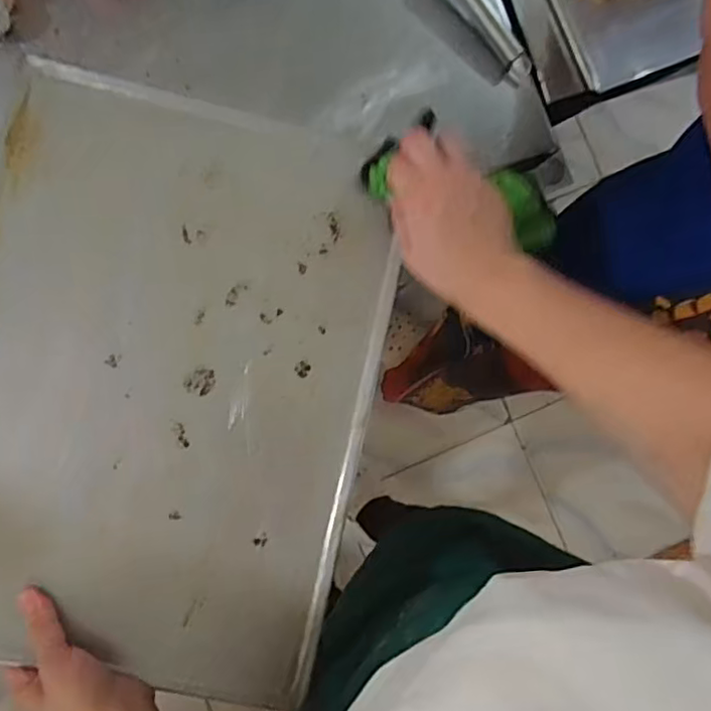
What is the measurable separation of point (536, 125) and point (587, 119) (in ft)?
2.98

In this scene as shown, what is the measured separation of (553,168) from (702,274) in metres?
0.93

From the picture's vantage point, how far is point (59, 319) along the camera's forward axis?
45.6 centimetres

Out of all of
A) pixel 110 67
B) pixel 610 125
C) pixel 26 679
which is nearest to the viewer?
pixel 26 679

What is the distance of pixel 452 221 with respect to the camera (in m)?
0.44

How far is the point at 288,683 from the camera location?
45.9cm

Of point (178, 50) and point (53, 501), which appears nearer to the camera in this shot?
point (53, 501)

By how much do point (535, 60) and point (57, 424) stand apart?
1.627ft

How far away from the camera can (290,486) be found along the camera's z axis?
480 millimetres

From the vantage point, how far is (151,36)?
1.623 feet

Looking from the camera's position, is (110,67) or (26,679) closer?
(26,679)

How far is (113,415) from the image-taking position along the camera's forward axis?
0.46 meters

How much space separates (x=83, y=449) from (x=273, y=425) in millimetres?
147

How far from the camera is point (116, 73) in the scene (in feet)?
1.58

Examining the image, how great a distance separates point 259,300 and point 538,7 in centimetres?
35.3

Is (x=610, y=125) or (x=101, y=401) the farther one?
(x=610, y=125)

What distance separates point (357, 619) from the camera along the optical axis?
1.943 ft

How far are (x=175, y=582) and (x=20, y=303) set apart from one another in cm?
24.5

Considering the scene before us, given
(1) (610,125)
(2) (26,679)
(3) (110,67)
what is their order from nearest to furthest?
1. (2) (26,679)
2. (3) (110,67)
3. (1) (610,125)

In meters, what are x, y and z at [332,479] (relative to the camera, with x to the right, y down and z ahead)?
(-0.019, 0.099, 0.484)

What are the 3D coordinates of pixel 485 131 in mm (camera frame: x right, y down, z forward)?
(105, -183, 533)

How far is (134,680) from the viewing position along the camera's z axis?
0.43 meters

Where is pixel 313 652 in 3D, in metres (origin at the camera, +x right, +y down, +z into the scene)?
(-0.033, 0.232, 0.466)
